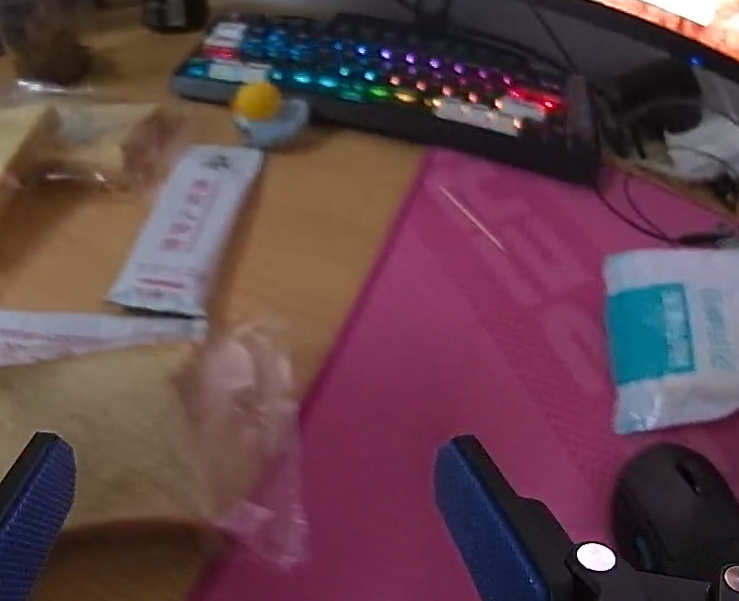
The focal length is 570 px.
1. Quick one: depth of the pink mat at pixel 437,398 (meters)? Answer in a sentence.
That's 0.241 m.
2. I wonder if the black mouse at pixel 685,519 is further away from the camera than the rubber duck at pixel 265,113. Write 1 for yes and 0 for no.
0
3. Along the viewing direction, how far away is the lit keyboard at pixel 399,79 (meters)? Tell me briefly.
Somewhere near 0.375 m.
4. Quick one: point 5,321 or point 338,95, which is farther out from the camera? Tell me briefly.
Farther: point 338,95
